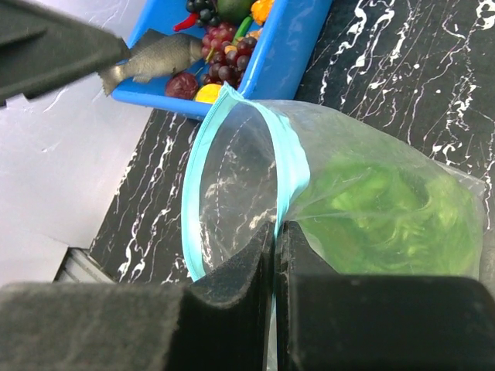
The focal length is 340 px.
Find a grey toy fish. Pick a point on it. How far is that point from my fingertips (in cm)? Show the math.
Where the fingertips would meet: pixel (277, 227), depth ≈ 14.9 cm
Grey toy fish: pixel (164, 54), depth ≈ 55.3 cm
Ahead = object depth - fingertip depth = 55.3 - 14.9 = 40.4 cm
Right of the fingertips ≈ -21.0 cm
Down from the fingertips ≈ -24.0 cm
Straight-line distance = √(ahead² + right² + down²) = √(40.4² + (-21.0)² + (-24.0)²) = 51.5 cm
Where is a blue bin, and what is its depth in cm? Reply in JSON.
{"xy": [296, 18], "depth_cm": 43.8}
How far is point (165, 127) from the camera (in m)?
0.645
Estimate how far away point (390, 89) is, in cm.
43.1
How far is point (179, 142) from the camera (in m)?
0.610
